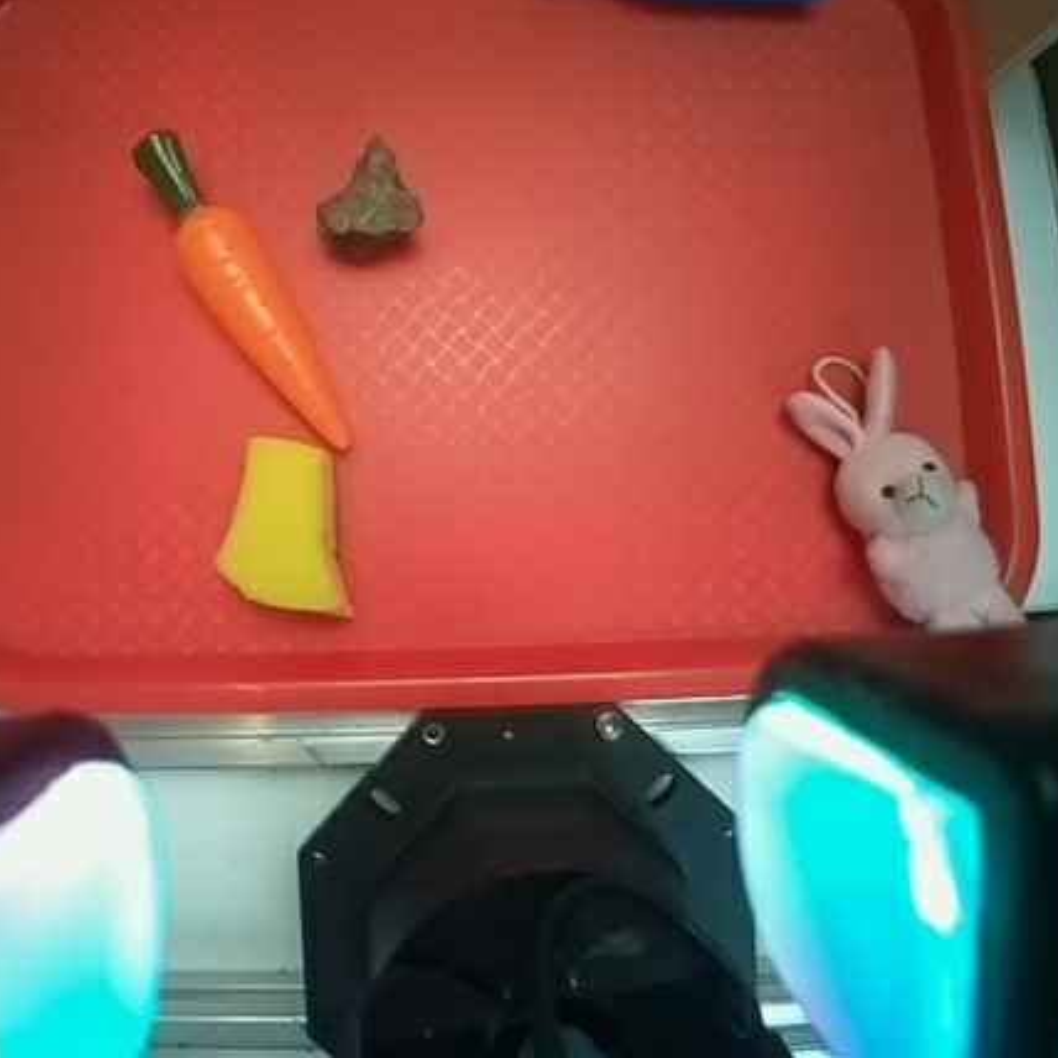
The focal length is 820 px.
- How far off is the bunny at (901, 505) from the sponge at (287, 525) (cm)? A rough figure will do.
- 21 cm.
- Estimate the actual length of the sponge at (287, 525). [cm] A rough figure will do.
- 5 cm.
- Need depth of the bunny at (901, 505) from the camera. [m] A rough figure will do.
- 0.27 m.
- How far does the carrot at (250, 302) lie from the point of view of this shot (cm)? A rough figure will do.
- 28 cm.
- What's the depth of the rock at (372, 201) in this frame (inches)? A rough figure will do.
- 11 in.
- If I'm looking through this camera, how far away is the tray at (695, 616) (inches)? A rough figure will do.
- 11 in.
